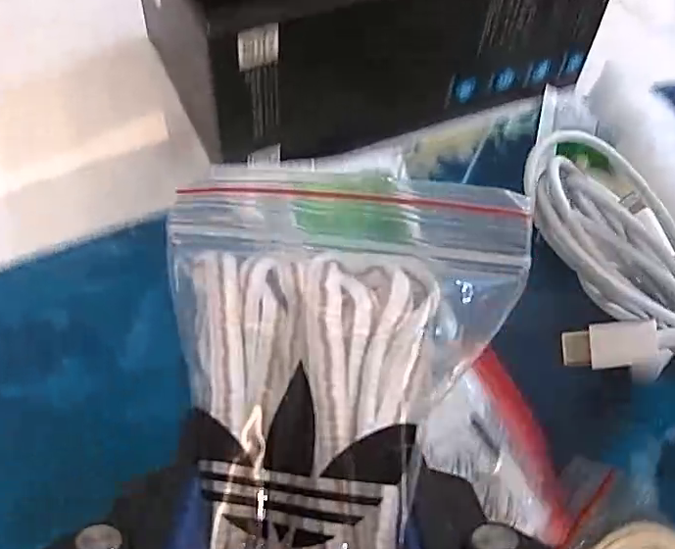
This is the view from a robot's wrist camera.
**Straight-line distance, the spot at pixel (380, 30) to point (628, 438)? Measure in inches. Format: JSON**
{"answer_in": 5.8}

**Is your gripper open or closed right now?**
The gripper's jaws appear at the bottom of the view, set apart in an open position.

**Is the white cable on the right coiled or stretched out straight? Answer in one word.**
Coiled

**I'd like the distance from the camera to point (628, 438). Measure in inches. Format: JSON**
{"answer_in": 6.6}

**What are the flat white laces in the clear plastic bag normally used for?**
Tying shoes

